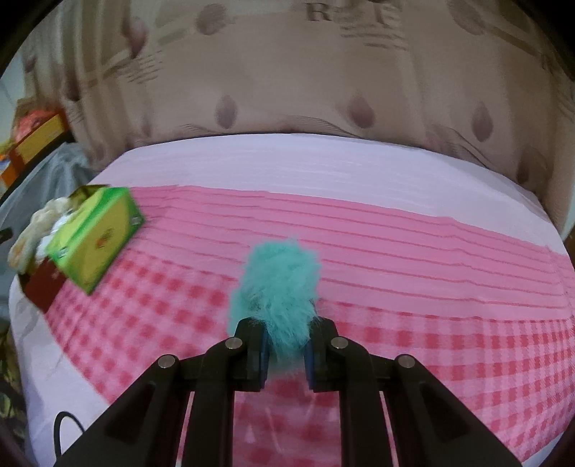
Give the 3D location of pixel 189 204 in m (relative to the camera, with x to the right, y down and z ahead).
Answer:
(-0.132, -0.052, 0.278)

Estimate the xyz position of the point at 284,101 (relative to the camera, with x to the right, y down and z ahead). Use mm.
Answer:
(-5, -276, 366)

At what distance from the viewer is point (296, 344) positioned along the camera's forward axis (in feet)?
0.287

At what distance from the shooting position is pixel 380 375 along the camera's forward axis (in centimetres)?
6.2

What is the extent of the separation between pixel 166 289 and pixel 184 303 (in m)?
0.028

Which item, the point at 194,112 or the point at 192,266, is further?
the point at 194,112

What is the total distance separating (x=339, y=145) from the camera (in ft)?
1.190

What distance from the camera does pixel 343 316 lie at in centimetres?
16.0

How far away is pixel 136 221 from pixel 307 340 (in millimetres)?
272

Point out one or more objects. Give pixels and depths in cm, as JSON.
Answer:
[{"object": "teal fluffy scrunchie", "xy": [279, 287], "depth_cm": 9.7}]

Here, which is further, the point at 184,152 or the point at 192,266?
the point at 184,152

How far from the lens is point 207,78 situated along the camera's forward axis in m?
0.354

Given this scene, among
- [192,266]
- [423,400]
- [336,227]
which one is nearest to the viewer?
[423,400]

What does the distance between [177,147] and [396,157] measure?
476mm

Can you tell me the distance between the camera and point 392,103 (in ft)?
0.972

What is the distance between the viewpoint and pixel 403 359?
0.063 metres

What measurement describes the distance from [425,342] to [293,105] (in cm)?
42.6

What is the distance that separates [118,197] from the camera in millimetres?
207
